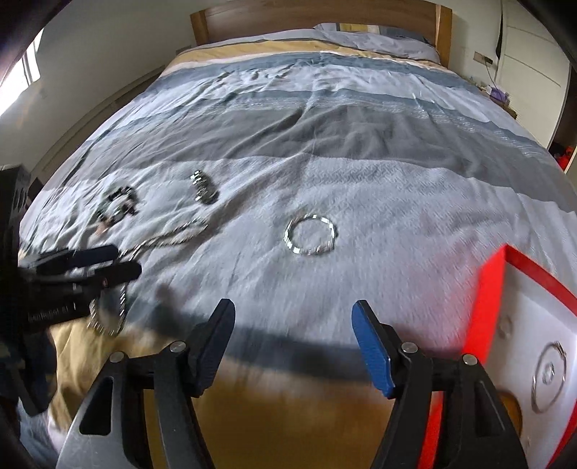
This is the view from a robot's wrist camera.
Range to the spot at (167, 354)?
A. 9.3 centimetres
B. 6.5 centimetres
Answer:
B
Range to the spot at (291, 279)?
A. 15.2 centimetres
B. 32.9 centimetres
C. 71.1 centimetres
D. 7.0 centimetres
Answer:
A
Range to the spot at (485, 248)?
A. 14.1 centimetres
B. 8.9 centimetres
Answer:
A
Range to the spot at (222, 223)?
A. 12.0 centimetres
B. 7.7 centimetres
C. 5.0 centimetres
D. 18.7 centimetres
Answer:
D
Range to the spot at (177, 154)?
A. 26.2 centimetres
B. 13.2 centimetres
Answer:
A
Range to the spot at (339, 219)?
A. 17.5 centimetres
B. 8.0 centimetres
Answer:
A
